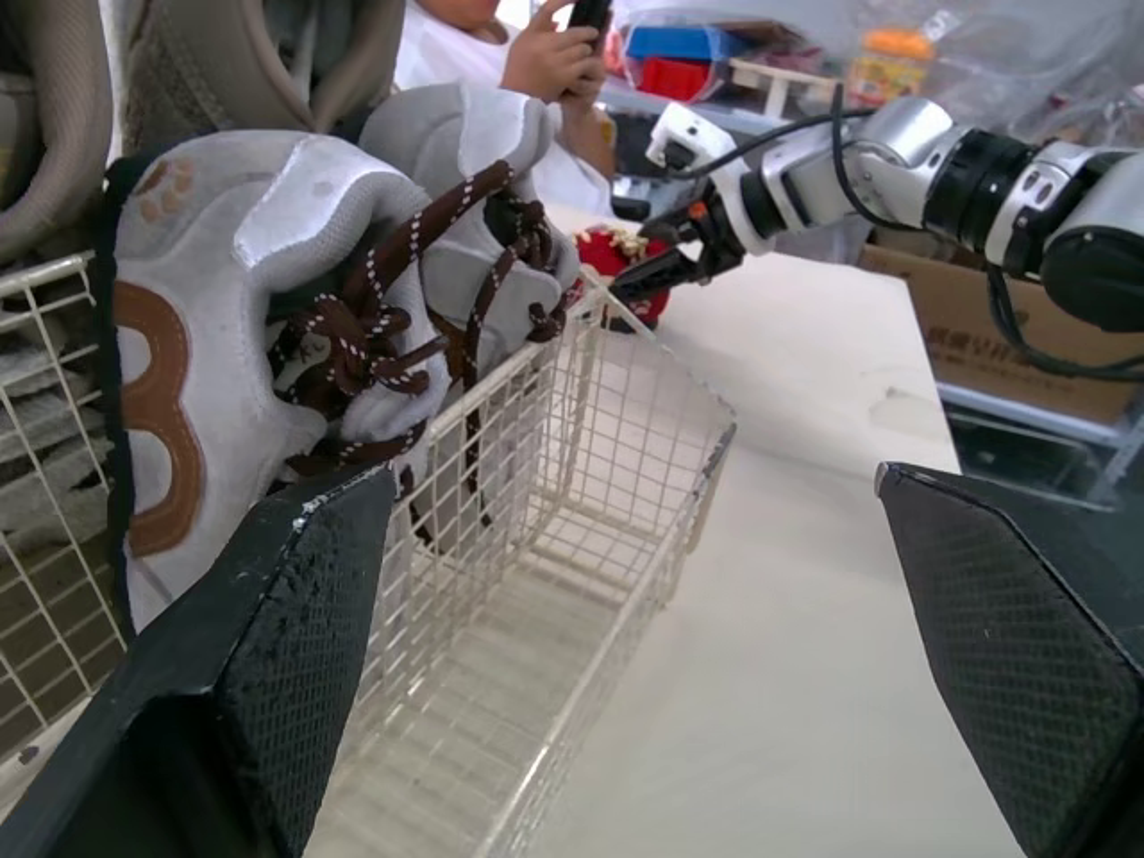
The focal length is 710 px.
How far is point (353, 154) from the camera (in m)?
0.15
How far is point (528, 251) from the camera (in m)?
0.22
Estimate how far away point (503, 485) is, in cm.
26.1
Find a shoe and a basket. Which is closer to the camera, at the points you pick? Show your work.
Shoe: pixel (211, 63), depth ~ 18.1 cm
Basket: pixel (542, 540), depth ~ 36.8 cm
Depths: 18.1 < 36.8
Answer: shoe
